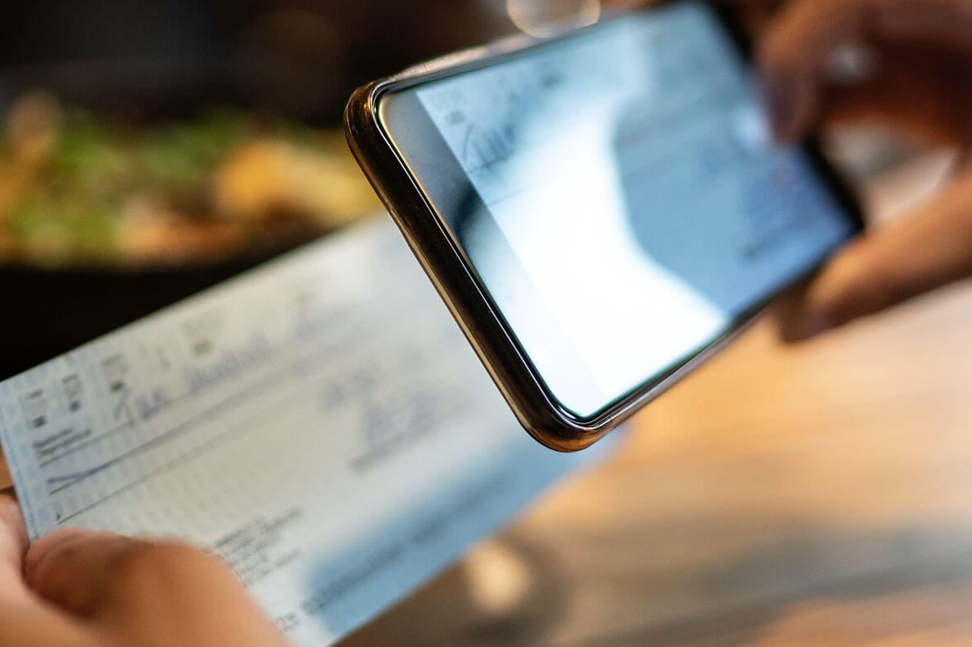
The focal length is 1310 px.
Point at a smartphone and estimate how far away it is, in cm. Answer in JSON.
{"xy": [599, 205], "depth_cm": 29.3}
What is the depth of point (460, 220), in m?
0.258
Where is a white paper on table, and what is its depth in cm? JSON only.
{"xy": [284, 436], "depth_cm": 29.1}
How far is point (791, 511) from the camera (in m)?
0.391
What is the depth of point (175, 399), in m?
0.276
